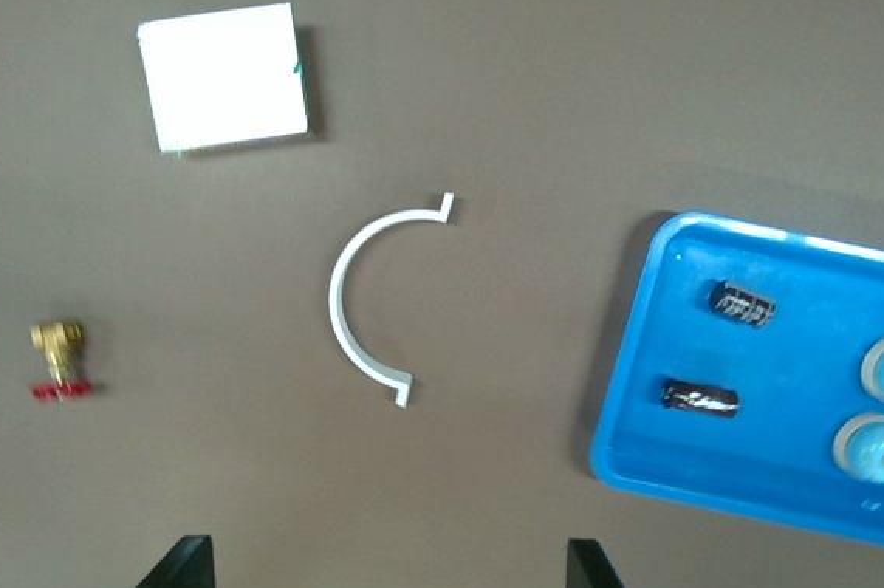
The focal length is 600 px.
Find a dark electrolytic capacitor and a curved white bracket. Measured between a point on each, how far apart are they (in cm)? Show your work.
Dark electrolytic capacitor: pixel (681, 395), depth ≈ 54.9 cm
Curved white bracket: pixel (376, 369), depth ≈ 56.4 cm
Gap across the image ≈ 28.2 cm
Depth gap = 56.4 - 54.9 = 1.5 cm
Total distance = √(gap across the image² + depth gap²) = √(28.2² + 1.5²) = 28.2 cm
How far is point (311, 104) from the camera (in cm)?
53.4
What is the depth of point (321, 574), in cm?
63.6
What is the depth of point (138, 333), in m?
0.587
